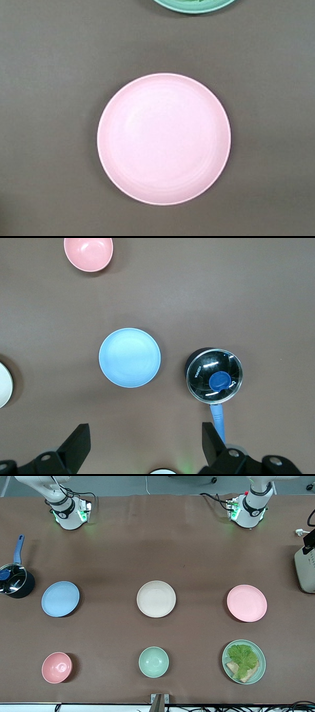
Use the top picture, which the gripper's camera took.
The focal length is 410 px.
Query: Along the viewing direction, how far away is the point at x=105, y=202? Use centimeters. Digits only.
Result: 63.6
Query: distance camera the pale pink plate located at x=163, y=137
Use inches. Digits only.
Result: 24.9
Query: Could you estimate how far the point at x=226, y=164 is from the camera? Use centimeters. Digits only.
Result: 63.9
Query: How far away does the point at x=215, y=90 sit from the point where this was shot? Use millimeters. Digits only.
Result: 632
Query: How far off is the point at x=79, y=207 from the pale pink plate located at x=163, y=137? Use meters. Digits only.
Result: 0.173
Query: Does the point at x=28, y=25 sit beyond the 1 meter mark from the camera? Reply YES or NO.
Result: NO.
